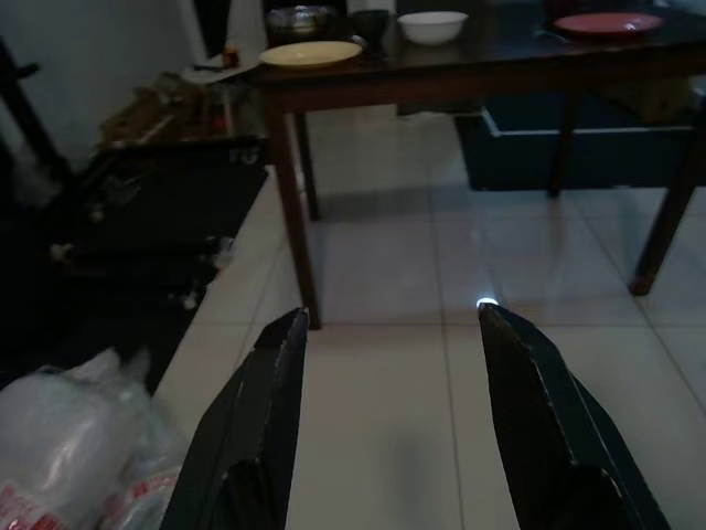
The scene depth at point (444, 54) is 89 cm.
The scene depth at point (88, 430) is 86 cm.
The scene depth at point (534, 369) is 8 cm.
The scene depth at point (30, 398) is 90 cm.
The scene depth at point (279, 89) is 86 cm.
The scene depth at point (127, 399) is 103 cm.
The direct distance between point (88, 430) and point (444, 54) works out to 99 cm.
Point (456, 456) has a depth from the camera of 90 cm.
